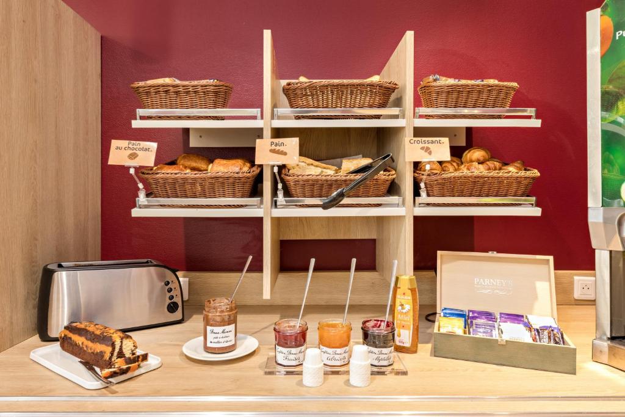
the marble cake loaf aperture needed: 0.1 metres.
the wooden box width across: 0.4 metres.
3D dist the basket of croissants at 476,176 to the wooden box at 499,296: 0.4 metres.
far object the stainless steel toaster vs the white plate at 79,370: The stainless steel toaster.
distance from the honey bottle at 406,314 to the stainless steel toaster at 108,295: 0.8 metres.
